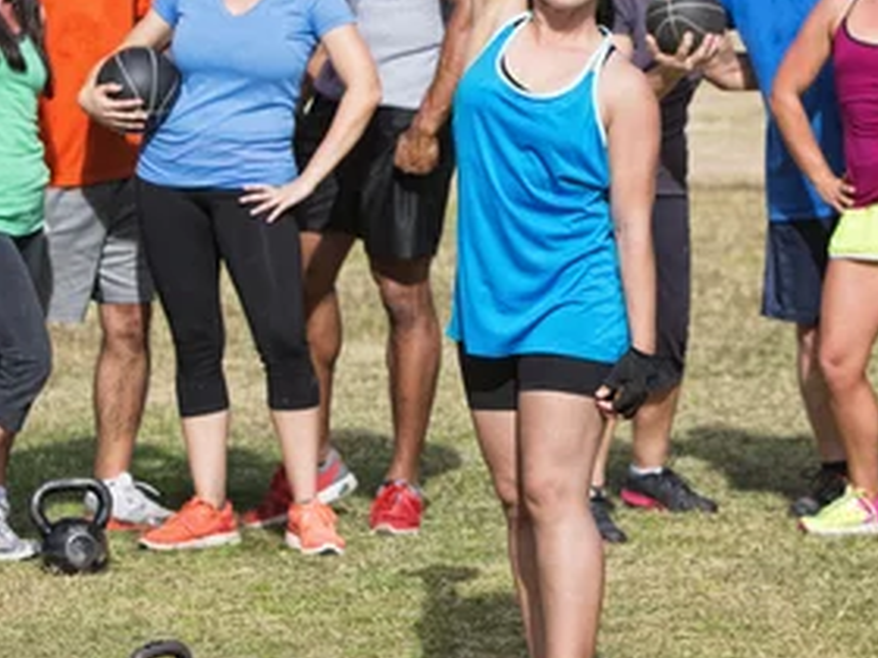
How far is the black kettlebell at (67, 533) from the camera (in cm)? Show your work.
Endpoints: (71, 478), (71, 574)
Real size: about 27.9 cm
Size in pixels = 574 - 478 = 96 px
Focal length: about 4630 px
Distance = focal length * real size / size in pixels = 4630 * 27.9 / 96 = 1345.6 cm
